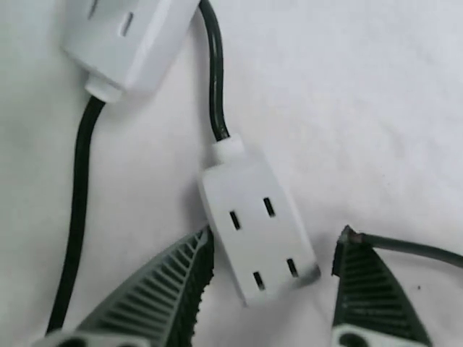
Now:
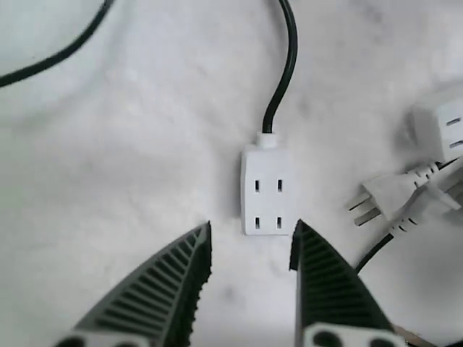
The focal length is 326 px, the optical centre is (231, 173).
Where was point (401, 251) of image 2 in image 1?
out of view
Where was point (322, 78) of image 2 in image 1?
out of view
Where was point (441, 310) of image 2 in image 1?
out of view
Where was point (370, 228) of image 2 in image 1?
out of view
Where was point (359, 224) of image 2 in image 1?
out of view
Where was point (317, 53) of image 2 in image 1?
out of view
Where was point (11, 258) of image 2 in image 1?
out of view
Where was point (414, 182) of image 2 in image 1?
out of view
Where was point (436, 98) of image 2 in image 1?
out of view
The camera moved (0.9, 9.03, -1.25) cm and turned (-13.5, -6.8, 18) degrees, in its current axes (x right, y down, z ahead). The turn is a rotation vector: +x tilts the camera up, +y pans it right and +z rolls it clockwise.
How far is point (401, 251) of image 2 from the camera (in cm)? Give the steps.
In image 1: out of view, so can't triangulate
Estimated depth ≈ 20.8 cm
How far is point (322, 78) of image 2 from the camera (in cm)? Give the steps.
In image 1: out of view, so can't triangulate
Estimated depth ≈ 16.6 cm
